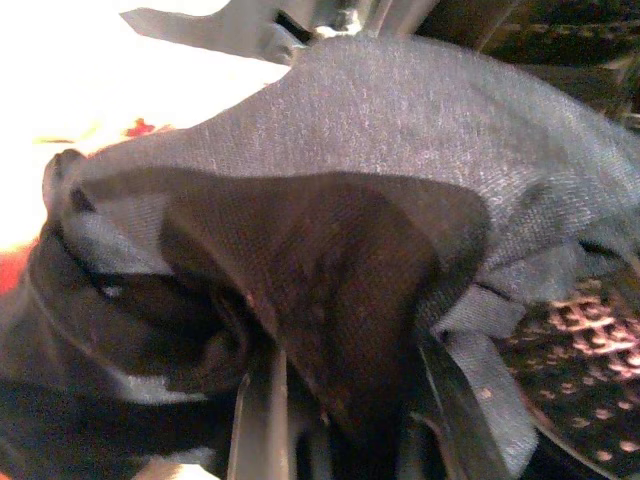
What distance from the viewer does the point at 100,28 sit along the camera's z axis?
0.278 metres

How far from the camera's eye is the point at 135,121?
335mm

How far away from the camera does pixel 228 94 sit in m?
0.337

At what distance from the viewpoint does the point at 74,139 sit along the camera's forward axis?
314 mm

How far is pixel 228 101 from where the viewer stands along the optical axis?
0.342 metres

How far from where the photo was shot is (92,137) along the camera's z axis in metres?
0.322

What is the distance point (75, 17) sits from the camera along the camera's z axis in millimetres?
270

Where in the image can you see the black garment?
(330,251)
